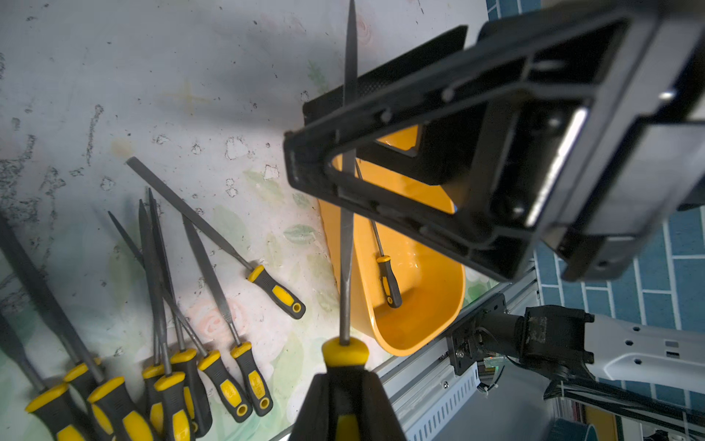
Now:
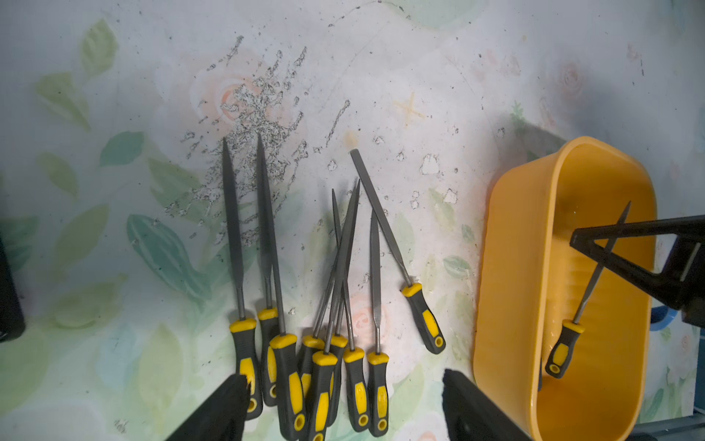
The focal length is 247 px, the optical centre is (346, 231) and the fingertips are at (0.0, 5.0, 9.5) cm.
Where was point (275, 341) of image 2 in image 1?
[92, 395]
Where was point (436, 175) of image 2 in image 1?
[246, 156]
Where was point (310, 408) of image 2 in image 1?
[168, 435]
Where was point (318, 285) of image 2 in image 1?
[143, 312]
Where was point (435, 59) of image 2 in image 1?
[201, 35]
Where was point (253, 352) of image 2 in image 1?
[76, 415]
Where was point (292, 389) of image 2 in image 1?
[132, 430]
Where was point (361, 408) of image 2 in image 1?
[235, 401]
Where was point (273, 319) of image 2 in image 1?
[85, 374]
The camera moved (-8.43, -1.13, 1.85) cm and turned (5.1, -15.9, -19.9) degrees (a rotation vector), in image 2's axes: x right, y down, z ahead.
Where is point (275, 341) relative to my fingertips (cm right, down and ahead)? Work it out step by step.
Match in image 1: (92, 395)
Lens distortion: small
With the camera's turn undone = (92, 395) rotated by (-5.1, 15.9, 19.9) degrees = (163, 316)
Shift in x = 163 − 275 = -112 px
Pixels from centre = 163 − 346 = -183 px
Depth = (focal length × move right − pixels from centre × move ahead) / shift = (247 × (-8.43) − (-183) × 1.85) / (-112) = (-2082.21 − (-338.55)) / (-112) = -1743.66 / (-112) = 15.6 cm
Right of the camera ≈ -4.4 cm
Down from the camera ≈ 6.4 cm
Offset = (right, down, depth) − fingertips = (-4.4, 6.4, 15.6) − (0.0, 5.0, 9.5) = (-4.4, 1.4, 6.1) cm
Would the fingertips close on that exact spot? no
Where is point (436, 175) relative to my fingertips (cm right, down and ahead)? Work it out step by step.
Match in image 1: (246, 156)
Lens distortion: small
With the camera's turn undone = (246, 156) rotated by (-5.1, 15.9, 19.9) degrees = (344, 167)
Shift in x = 344 − 436 = -92 px
Pixels from centre = 344 − 346 = -2 px
Depth = (focal length × move right − pixels from centre × move ahead) / shift = (247 × (-8.43) − (-2) × 1.85) / (-92) = (-2082.21 − (-3.7)) / (-92) = -2078.51 / (-92) = 22.6 cm
Right of the camera ≈ 8.2 cm
Down from the camera ≈ -4.8 cm
Offset = (right, down, depth) − fingertips = (8.2, -4.8, 22.6) − (0.0, 5.0, 9.5) = (8.2, -9.8, 13.1) cm
Would the fingertips close on that exact spot? no
